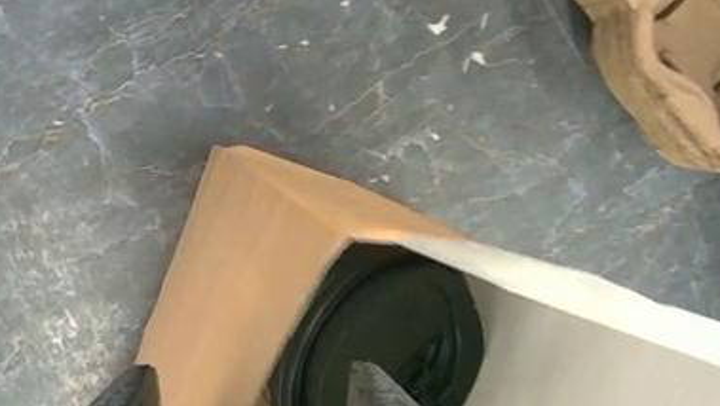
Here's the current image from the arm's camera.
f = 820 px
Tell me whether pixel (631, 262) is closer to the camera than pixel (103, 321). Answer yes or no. no
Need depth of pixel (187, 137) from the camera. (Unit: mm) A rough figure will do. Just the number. 380
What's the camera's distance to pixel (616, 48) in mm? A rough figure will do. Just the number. 365
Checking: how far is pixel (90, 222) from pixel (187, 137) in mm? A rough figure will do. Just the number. 61
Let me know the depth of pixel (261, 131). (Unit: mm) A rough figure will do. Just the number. 389
